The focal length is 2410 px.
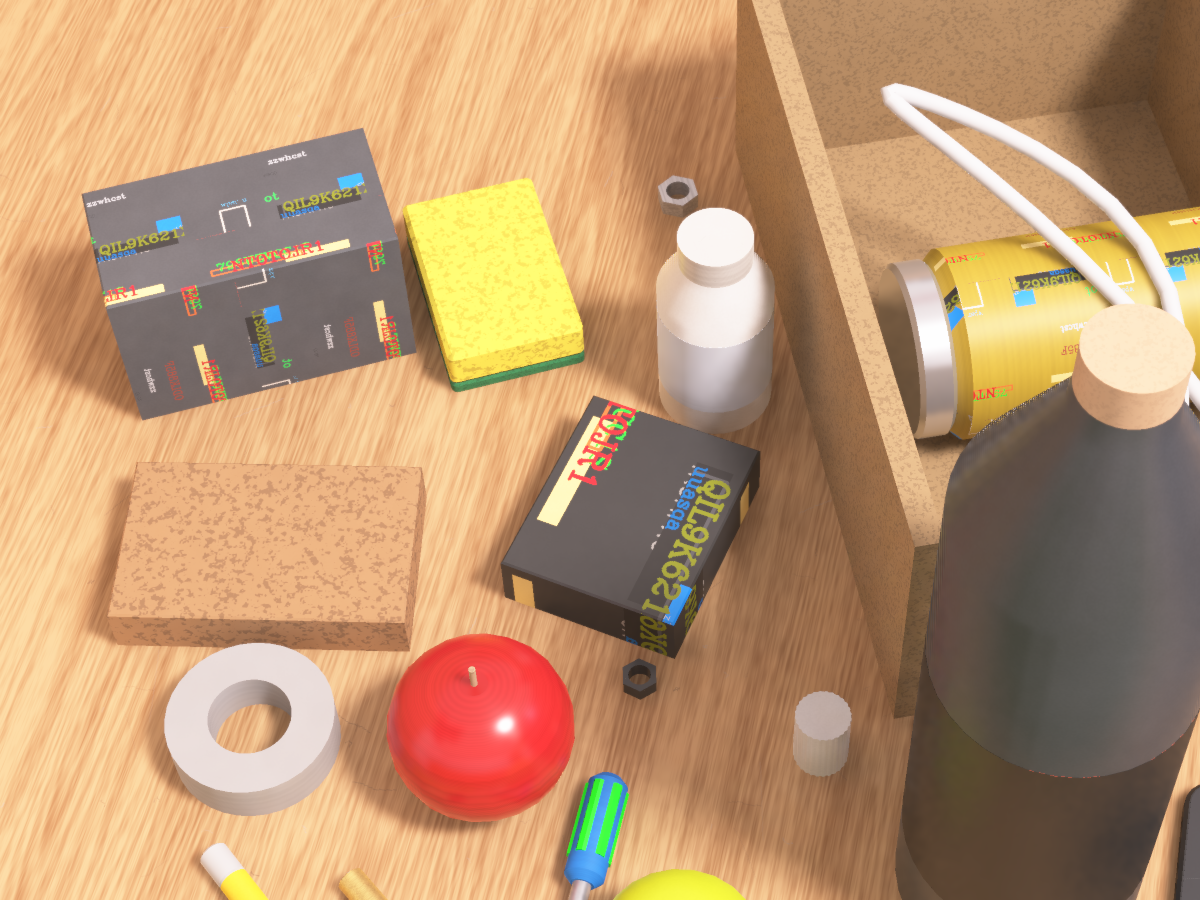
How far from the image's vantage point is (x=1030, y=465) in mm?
664

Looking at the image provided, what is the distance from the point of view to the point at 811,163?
0.93 m

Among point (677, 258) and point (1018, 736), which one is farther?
point (677, 258)

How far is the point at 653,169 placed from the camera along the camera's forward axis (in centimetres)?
109.2

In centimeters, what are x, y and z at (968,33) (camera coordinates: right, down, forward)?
(16.0, -18.1, 104.7)

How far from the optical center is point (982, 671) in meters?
0.71

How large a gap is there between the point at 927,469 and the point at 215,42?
410 millimetres

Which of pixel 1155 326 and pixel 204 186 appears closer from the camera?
pixel 1155 326

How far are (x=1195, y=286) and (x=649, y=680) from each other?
0.862 feet

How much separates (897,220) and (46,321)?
37.6cm

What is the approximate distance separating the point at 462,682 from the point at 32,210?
0.36 meters

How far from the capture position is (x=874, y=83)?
1.06 metres

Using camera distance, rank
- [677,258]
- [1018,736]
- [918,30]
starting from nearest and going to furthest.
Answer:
[1018,736]
[677,258]
[918,30]

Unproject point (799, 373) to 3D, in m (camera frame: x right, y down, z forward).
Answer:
(0.084, -0.032, 1.016)

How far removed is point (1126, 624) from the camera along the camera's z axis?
668 millimetres

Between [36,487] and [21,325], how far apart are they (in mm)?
88

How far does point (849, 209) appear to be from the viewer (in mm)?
1070

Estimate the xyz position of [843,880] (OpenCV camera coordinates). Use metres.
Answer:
(0.089, 0.158, 0.886)

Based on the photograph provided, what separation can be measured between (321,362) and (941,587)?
1.261 ft

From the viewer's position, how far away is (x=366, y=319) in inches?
39.70

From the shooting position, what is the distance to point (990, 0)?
3.388ft

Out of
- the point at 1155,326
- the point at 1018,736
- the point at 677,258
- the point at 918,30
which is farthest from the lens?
the point at 918,30

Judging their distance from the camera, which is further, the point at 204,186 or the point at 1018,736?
the point at 204,186
